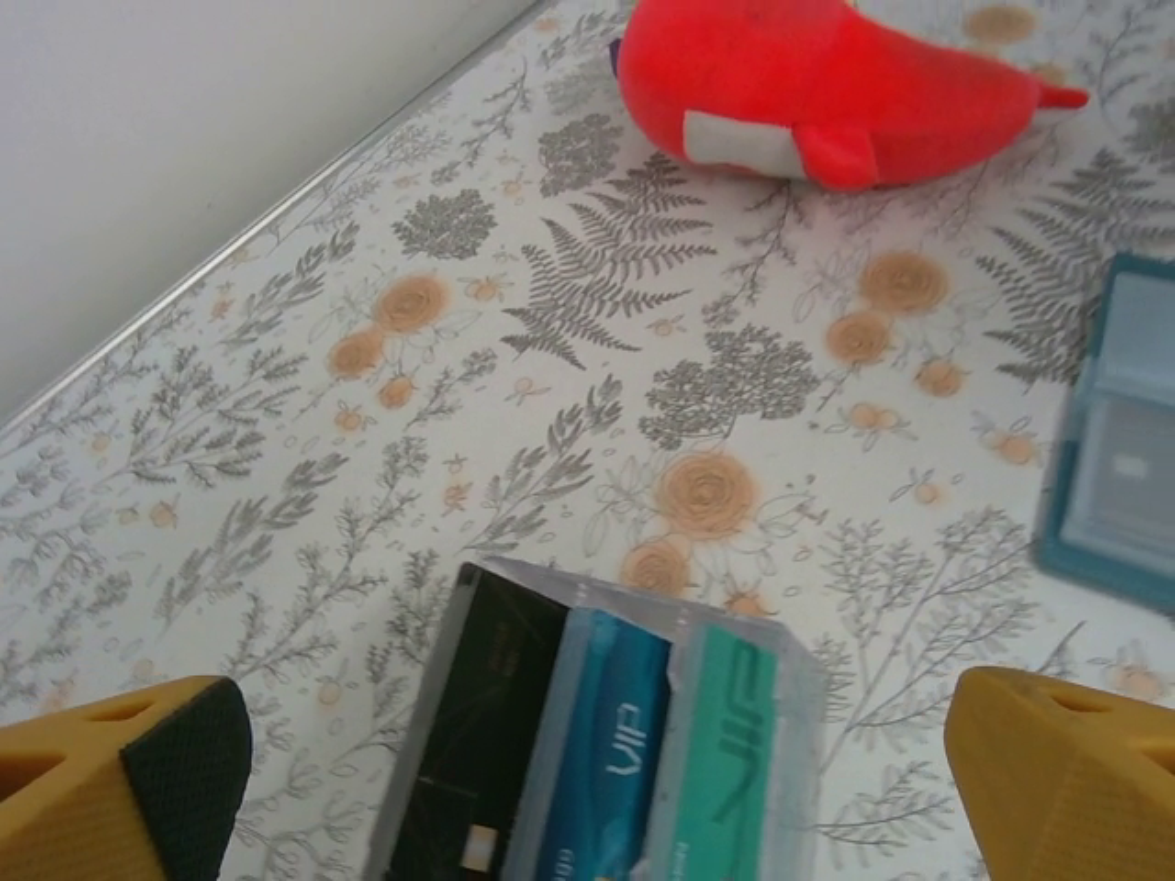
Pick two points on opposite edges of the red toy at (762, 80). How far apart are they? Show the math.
Actual span ≈ 20.3 cm
Endpoints: (614, 54), (1024, 128)
Span in pixels = √((1024 - 614)² + (128 - 54)²) = 417 px
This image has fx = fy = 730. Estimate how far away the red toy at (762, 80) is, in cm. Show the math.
Depth = focal length × actual span / span in pixels = 730 × 20.3 / 417 = 35.5 cm
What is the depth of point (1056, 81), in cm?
39.9
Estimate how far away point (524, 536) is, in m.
0.31
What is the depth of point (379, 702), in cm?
28.6
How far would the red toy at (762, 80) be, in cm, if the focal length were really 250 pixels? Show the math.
Depth = focal length × actual span / span in pixels = 250 × 20.3 / 417 = 12.2 cm
